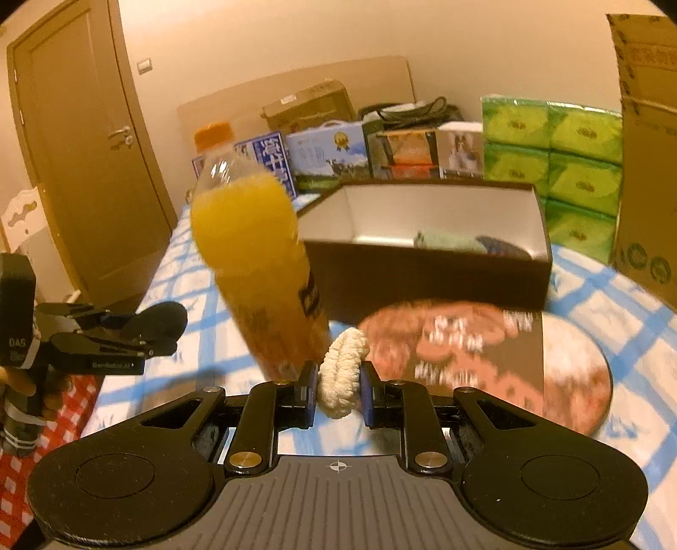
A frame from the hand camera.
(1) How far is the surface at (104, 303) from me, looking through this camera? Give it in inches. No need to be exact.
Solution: The surface at (104, 303) sits about 68 inches away.
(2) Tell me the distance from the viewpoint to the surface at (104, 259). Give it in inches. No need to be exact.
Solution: 63 inches.
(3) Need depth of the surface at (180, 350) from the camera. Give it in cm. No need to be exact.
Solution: Around 42 centimeters.
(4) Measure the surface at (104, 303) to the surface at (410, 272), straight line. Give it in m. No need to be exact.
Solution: They're about 2.19 meters apart.
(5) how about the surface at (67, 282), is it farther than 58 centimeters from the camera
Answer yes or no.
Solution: yes
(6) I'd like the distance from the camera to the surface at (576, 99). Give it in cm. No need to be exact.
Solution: The depth is 67 centimeters.
